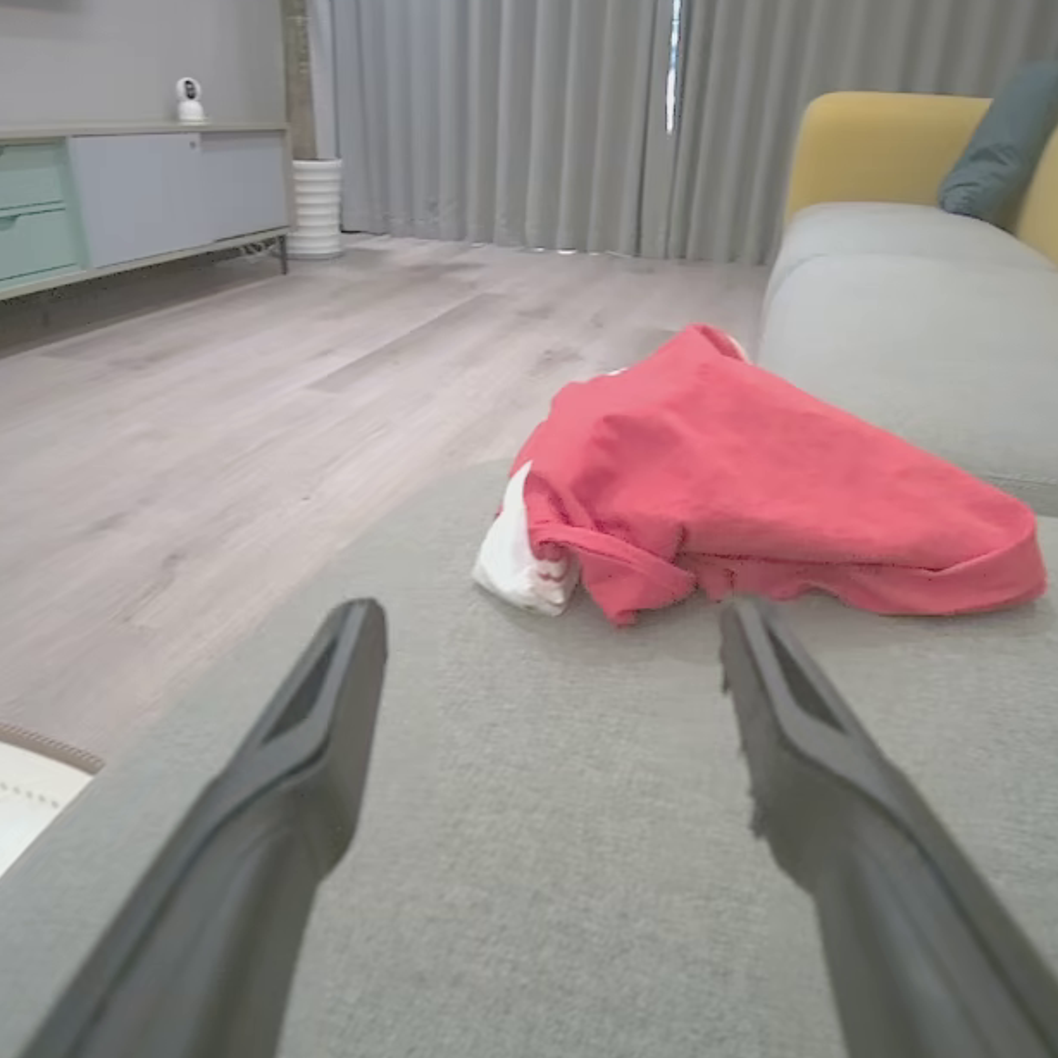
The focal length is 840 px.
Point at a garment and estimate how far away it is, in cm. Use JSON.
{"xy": [712, 483], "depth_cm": 35.4}
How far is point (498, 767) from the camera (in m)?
0.296
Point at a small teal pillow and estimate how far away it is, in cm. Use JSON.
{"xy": [996, 169], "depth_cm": 217.5}
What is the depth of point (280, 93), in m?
3.395
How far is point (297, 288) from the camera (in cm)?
282.2
